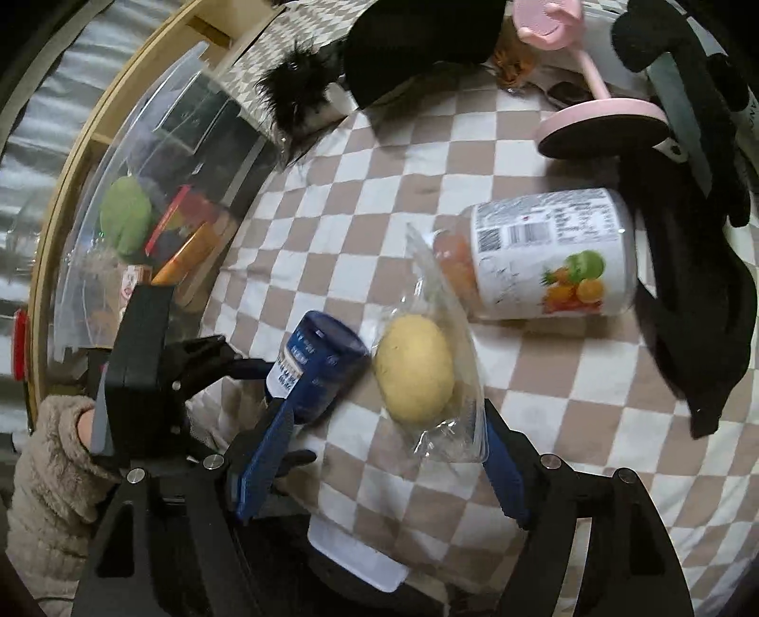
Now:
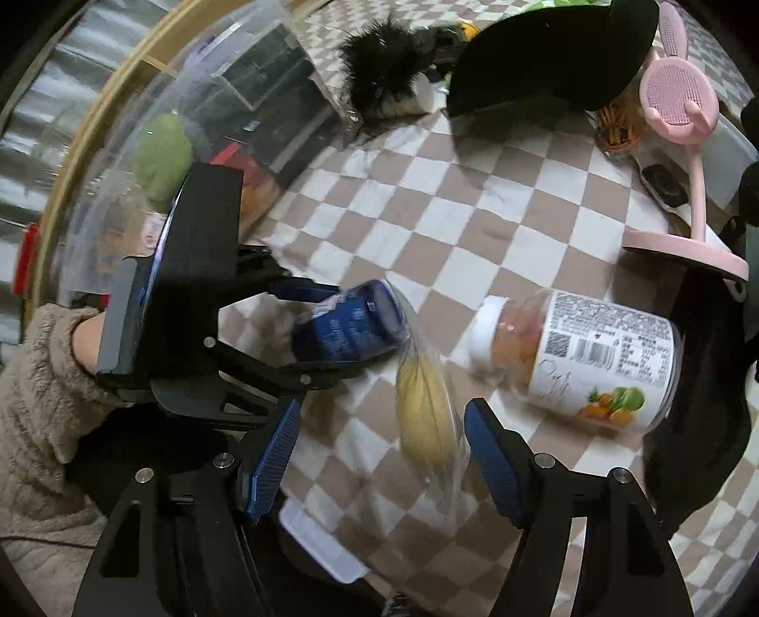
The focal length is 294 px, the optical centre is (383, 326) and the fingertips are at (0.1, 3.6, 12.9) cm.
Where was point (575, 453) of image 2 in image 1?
[569, 364]
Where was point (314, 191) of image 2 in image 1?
[265, 213]
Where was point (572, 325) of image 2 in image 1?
[498, 219]
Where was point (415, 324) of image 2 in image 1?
[372, 293]
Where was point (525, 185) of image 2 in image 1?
[442, 141]
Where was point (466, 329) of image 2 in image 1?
[419, 280]
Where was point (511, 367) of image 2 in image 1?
[467, 295]
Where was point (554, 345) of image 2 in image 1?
[486, 242]
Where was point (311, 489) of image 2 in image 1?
[320, 489]
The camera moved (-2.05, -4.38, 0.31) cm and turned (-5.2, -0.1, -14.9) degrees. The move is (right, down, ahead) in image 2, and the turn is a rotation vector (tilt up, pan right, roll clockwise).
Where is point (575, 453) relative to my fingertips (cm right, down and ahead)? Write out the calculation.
Same point in image 1: (569, 364)
Lens distortion: too large to triangulate
Estimated depth ≈ 14.1 cm
Right of the camera ≈ 11.9 cm
Down from the camera ≈ 7.8 cm
From the fingertips = (right, down, depth) - fingertips = (11.9, 7.8, 14.1) - (0.1, 3.6, 12.9) = (11.8, 4.2, 1.2) cm
If I closed now, would that point be between the fingertips? no
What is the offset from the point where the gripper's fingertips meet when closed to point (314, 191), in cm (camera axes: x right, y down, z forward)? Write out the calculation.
Same point in image 1: (265, 213)
Lens distortion: too large to triangulate
Estimated depth ≈ 28.0 cm
Right of the camera ≈ -7.3 cm
Down from the camera ≈ -14.1 cm
From the fingertips = (right, down, depth) - fingertips = (-7.3, -14.1, 28.0) - (0.1, 3.6, 12.9) = (-7.4, -17.7, 15.1) cm
If I closed now, would that point be between the fingertips? no
